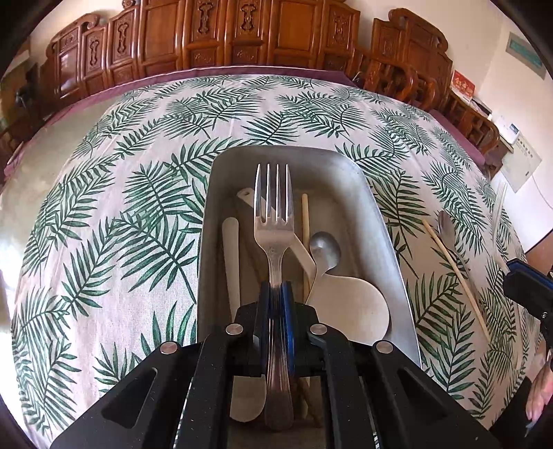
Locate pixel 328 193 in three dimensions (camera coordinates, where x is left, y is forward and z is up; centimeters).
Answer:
(-5.2, 20.7, 4.2)

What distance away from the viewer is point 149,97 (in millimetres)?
335

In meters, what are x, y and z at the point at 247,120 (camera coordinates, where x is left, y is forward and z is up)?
(0.042, 0.284, 0.171)

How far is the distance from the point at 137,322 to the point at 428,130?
67.5 cm

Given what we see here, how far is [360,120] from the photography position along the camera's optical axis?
0.340 meters

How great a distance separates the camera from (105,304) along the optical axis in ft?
0.431

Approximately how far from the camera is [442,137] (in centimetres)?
41.0

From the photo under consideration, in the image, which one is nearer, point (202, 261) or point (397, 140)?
point (202, 261)

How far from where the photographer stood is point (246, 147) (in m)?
0.163

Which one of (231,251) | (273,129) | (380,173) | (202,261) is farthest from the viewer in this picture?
(273,129)

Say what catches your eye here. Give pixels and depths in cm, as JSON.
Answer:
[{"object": "pale spatula", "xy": [349, 307], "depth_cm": 13.6}, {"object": "steel fork", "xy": [274, 235], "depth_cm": 14.2}, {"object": "tray", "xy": [368, 223], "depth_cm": 15.6}]

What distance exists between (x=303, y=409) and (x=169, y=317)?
12.0 cm

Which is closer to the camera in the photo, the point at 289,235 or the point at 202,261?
the point at 202,261

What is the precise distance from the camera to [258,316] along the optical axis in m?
0.089

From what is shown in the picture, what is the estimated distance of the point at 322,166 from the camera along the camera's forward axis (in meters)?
0.182

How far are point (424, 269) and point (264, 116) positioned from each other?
30.2 cm

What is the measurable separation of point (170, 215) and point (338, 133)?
10.53 inches

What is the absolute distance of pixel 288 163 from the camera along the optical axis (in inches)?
7.08
